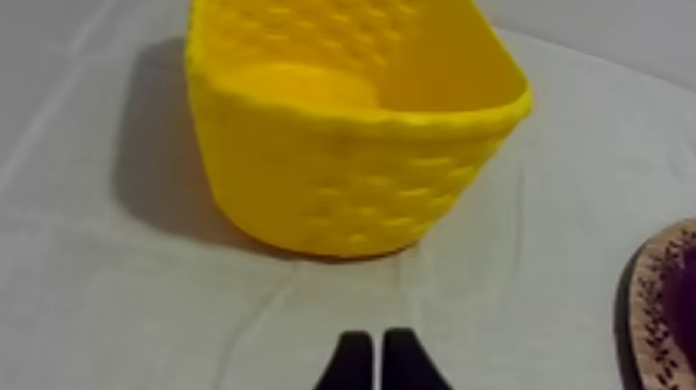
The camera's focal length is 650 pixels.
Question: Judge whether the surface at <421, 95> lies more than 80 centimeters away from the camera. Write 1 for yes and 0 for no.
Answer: 0

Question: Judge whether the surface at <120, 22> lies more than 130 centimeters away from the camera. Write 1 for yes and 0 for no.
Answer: 0

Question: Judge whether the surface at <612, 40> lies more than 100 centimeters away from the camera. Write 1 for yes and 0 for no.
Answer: 0

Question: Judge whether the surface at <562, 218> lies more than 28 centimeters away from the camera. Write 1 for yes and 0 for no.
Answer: 1

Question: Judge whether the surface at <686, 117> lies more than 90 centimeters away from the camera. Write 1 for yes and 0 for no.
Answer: 0

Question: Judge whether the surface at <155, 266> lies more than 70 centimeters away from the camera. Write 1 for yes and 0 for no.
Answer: 0

